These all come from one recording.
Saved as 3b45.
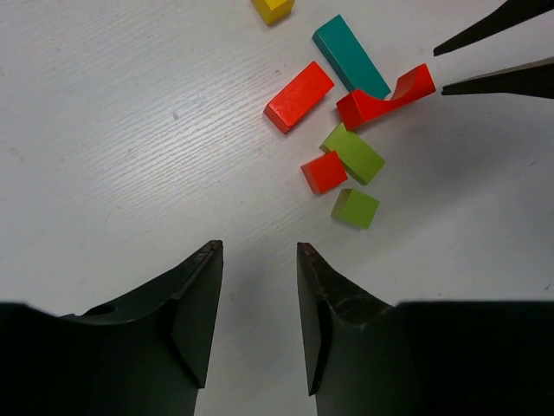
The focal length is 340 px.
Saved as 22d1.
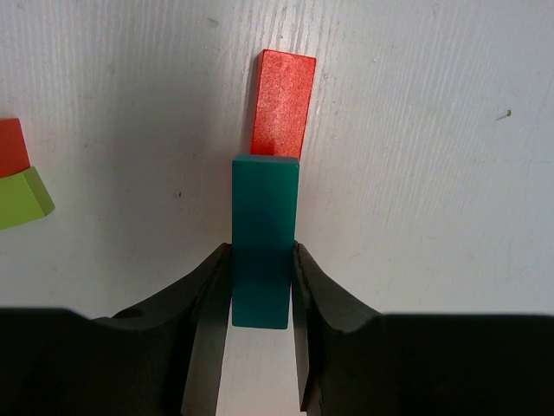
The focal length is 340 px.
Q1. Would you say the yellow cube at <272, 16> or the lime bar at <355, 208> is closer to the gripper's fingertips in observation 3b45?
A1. the lime bar

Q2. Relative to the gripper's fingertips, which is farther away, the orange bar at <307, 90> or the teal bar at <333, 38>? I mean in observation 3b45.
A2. the teal bar

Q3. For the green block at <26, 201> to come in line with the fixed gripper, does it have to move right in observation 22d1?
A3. yes

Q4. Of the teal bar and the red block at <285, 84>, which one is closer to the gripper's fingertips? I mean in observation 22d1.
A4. the teal bar

